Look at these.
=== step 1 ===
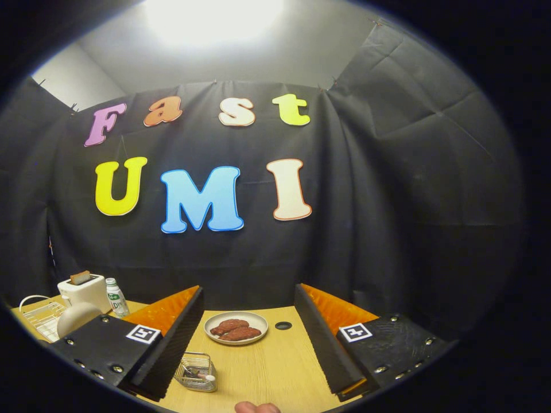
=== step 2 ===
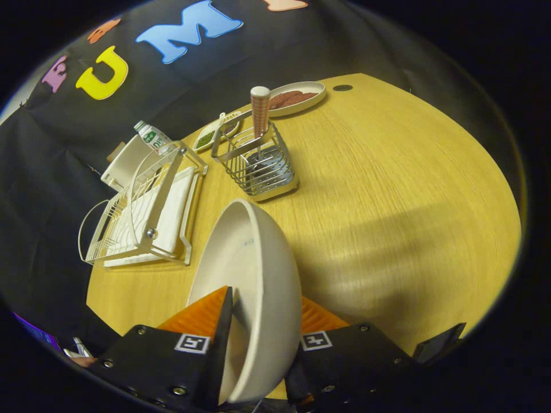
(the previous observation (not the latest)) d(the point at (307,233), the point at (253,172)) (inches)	15
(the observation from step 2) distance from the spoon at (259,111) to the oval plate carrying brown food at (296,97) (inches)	15
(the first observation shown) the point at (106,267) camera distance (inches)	21
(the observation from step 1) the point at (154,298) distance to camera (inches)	23
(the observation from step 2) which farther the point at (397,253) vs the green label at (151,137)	green label at (151,137)
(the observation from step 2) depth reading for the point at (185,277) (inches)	9
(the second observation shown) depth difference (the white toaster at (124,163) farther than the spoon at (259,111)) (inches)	11
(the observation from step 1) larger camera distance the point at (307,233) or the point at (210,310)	point at (307,233)
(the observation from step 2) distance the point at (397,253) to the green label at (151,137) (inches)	24
